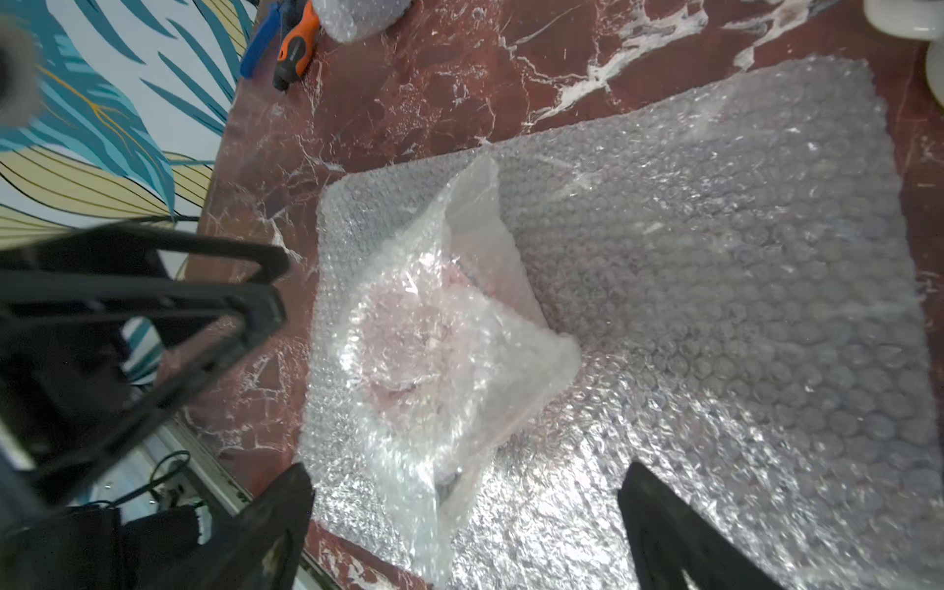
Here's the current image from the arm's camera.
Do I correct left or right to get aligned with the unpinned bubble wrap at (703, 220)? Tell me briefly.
Right, judging by the image.
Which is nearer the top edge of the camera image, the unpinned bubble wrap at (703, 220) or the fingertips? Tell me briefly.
The unpinned bubble wrap at (703, 220) is closer to the top edge than the fingertips.
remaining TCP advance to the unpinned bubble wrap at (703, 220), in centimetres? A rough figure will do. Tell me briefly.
13 centimeters in the pointing direction.
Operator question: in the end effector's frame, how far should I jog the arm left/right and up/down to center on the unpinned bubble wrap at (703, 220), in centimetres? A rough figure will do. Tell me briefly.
You'd move 14 centimeters to the right and 4 centimeters up.
